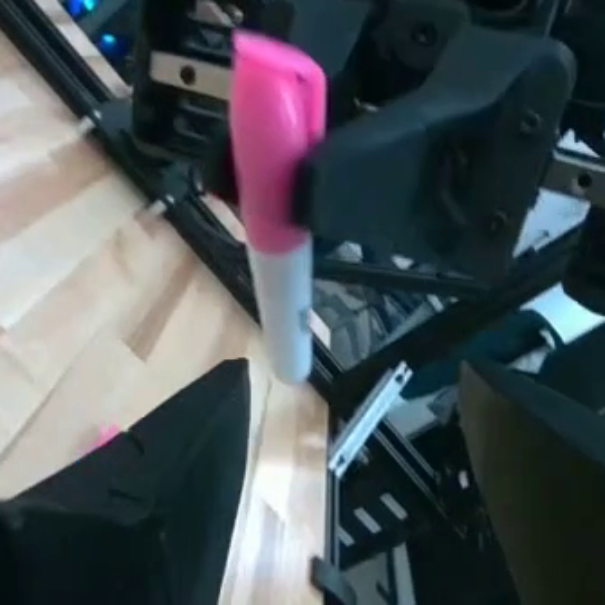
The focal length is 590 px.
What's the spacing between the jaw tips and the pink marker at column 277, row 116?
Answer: That's about 0.051 metres.
